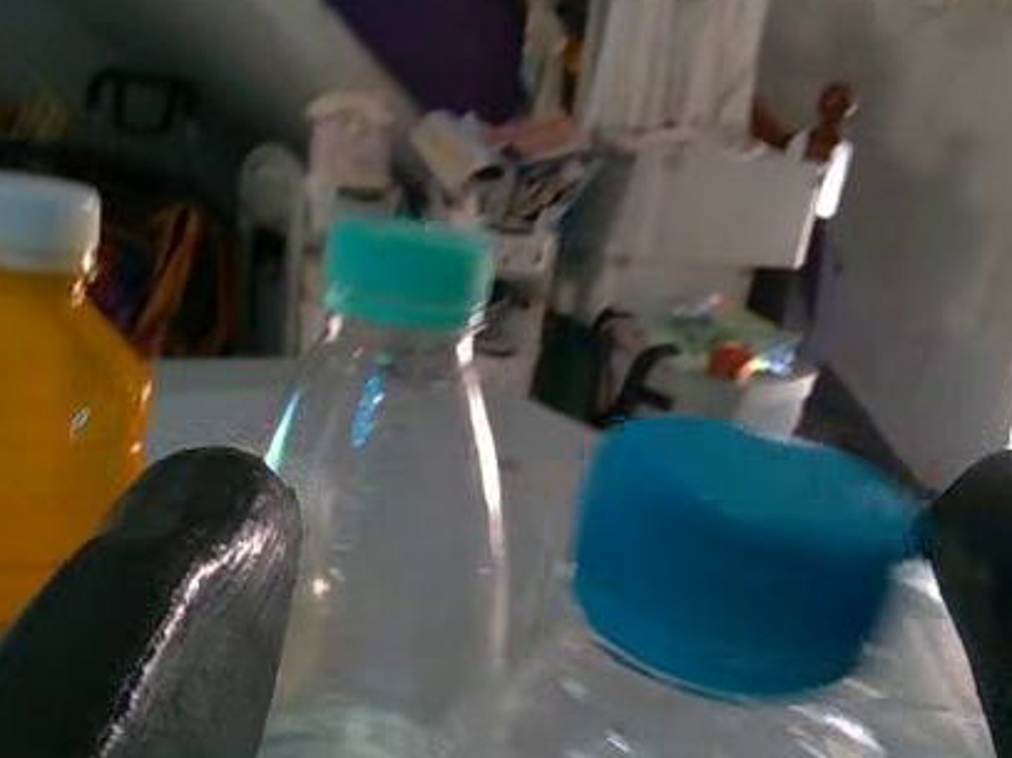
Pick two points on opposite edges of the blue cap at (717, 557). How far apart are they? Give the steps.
Real span ≈ 2.7 cm
Endpoints: (578, 521), (883, 601)
Span in the image = √((883 - 578)² + (601 - 521)²) = 315 px
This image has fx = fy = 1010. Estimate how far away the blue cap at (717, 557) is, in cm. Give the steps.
Distance from the camera = focal length · real span / span in the image = 1010 · 2.7 / 315 = 8.7 cm
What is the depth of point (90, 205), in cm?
24.7
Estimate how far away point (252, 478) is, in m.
0.091
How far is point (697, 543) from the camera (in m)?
0.087
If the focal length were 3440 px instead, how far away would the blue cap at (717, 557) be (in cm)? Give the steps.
Distance from the camera = focal length · real span / span in the image = 3440 · 2.7 / 315 = 29.5 cm
